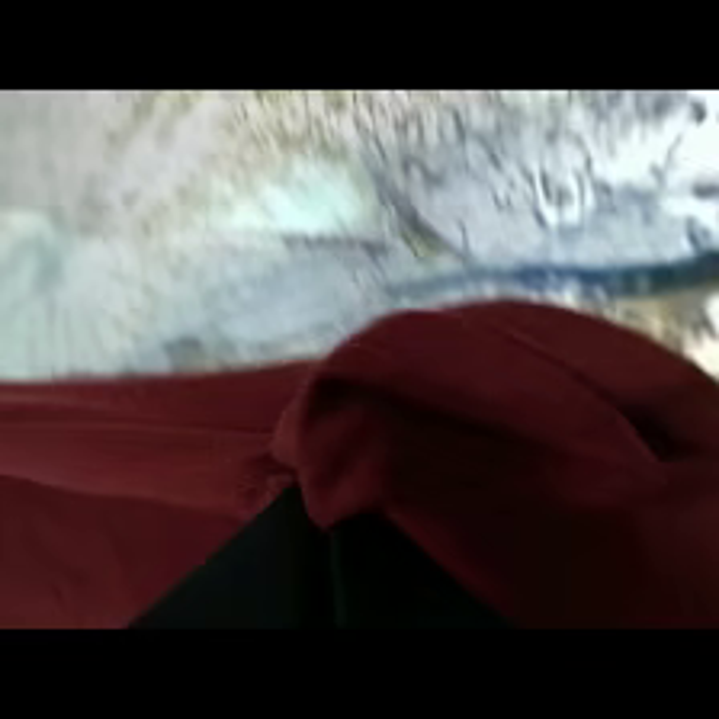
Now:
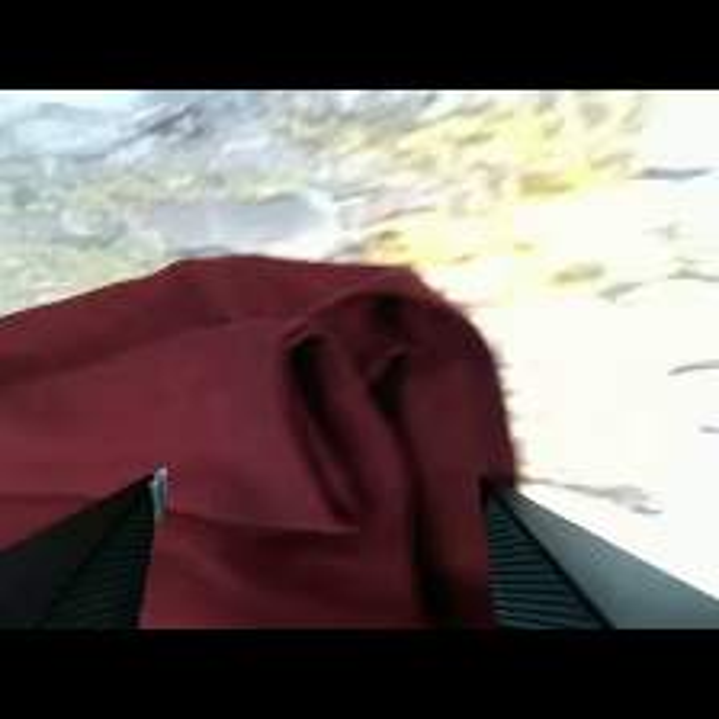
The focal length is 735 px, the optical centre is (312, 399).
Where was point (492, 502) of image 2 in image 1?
on the gripper
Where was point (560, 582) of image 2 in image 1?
on the gripper
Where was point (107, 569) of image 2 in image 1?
on the gripper
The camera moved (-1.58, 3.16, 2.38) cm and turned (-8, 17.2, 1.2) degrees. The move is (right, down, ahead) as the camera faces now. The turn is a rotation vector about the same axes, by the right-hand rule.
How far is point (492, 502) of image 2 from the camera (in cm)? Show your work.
Same point in image 1: it moves with the camera, so can't triangulate
Estimated depth ≈ 18.2 cm
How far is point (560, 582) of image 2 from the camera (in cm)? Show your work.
Same point in image 1: it moves with the camera, so can't triangulate
Estimated depth ≈ 14.3 cm
